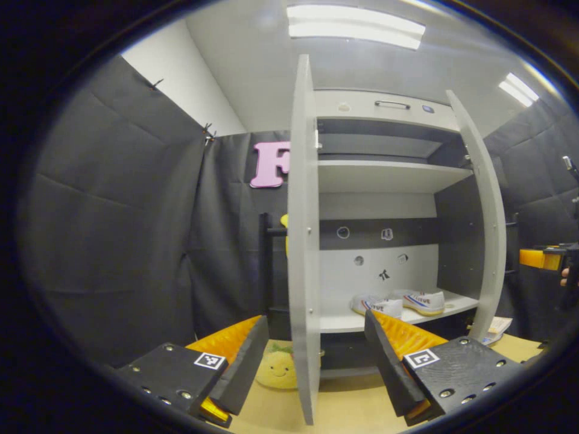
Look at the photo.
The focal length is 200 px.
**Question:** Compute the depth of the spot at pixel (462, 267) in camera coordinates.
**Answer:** 40.9 cm

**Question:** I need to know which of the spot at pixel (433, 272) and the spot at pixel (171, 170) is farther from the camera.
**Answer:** The spot at pixel (171, 170)

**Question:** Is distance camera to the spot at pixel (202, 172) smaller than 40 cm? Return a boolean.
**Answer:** False

